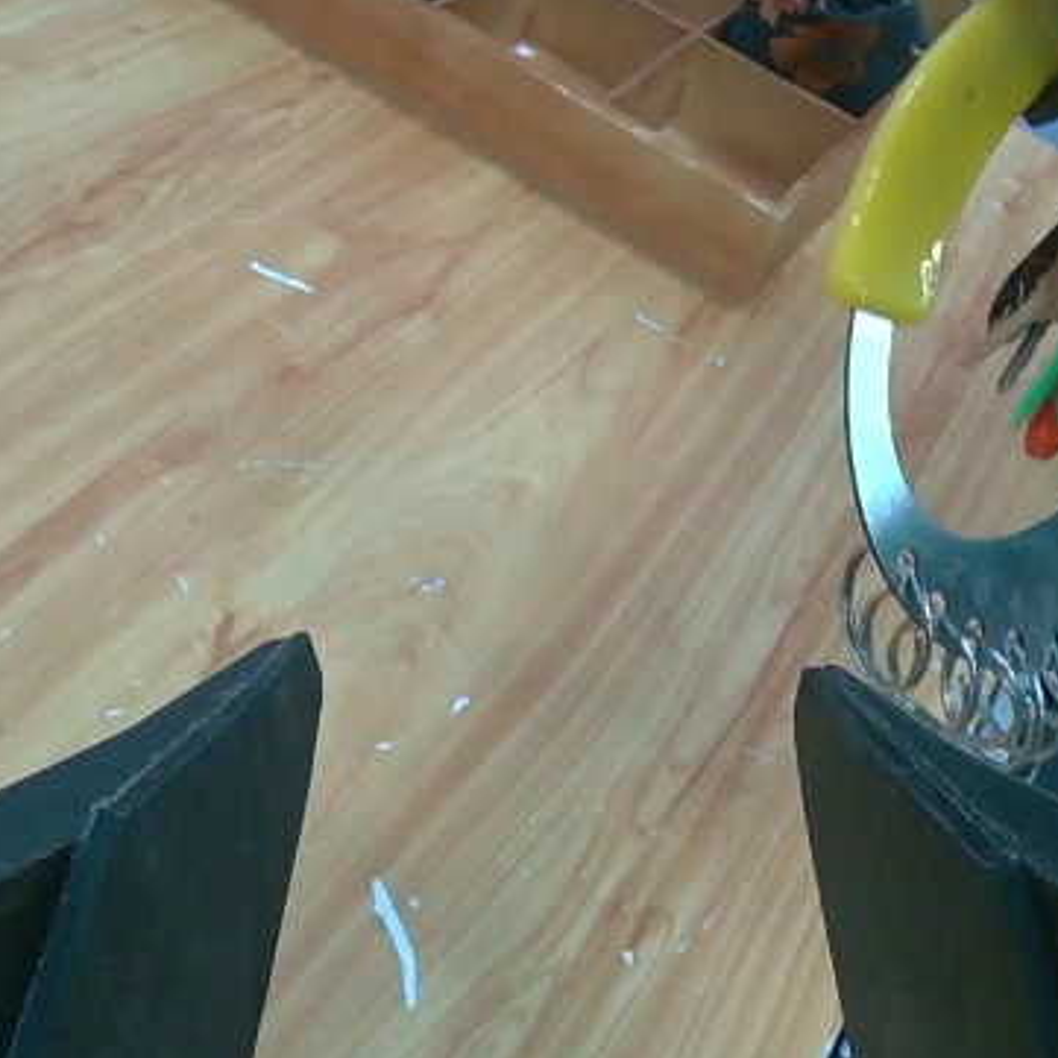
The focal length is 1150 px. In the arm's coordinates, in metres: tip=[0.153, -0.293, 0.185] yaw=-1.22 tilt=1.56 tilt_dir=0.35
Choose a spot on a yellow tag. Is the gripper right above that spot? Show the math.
Yellow tag: at (1038, 24)
Where the gripper would land: (413, 1053)
Error right in the image ≈ 0.061 m
Error up in the image ≈ 0.092 m
Image right, in the arm's axes = (cos(yaw), sin(yaw)) = (cos(-1.22), sin(-1.22)) = (0.344, -0.939)
Image up, in the arm's axes = (-sin(yaw), cos(yaw)) = (0.939, 0.344)
Move = error right × image right + error up × image up = 0.061 × (0.344, -0.939) + 0.092 × (0.939, 0.344) = (0.107, -0.026) m
New position = tip + move = (0.153, -0.293) + (0.107, -0.026) = (0.260, -0.319) m
Distance to move = √(0.107² + (-0.026)²) = 0.110 m
Lined up (within 0.02 m)? 0.110 ≥ 0.02, so no
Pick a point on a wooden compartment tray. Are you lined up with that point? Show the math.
Wooden compartment tray: at (678, 180)
Where the gripper would land: (413, 1053)
Error right in the image ≈ 0.066 m
Error up in the image ≈ 0.320 m
Image right, in the arm's axes = (cos(yaw), sin(yaw)) = (cos(-1.22), sin(-1.22)) = (0.344, -0.939)
Image up, in the arm's axes = (-sin(yaw), cos(yaw)) = (0.939, 0.344)
Move = error right × image right + error up × image up = 0.066 × (0.344, -0.939) + 0.320 × (0.939, 0.344) = (0.323, 0.048) m
New position = tip + move = (0.153, -0.293) + (0.323, 0.048) = (0.476, -0.245) m
Distance to move = √(0.323² + 0.048²) = 0.327 m
Lined up (within 0.02 m)? 0.327 ≥ 0.02, so no
